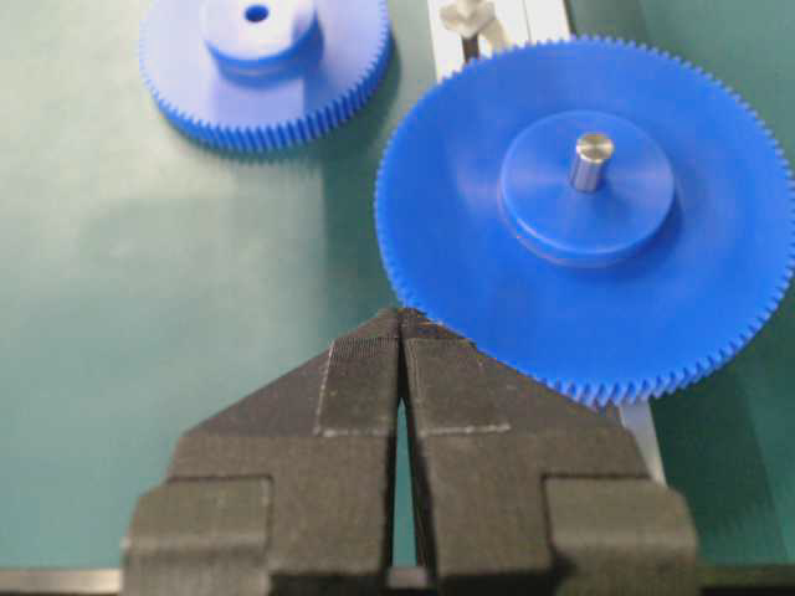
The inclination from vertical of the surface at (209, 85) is 83 degrees.
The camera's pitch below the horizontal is 63 degrees.
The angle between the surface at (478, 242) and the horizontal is 3 degrees.
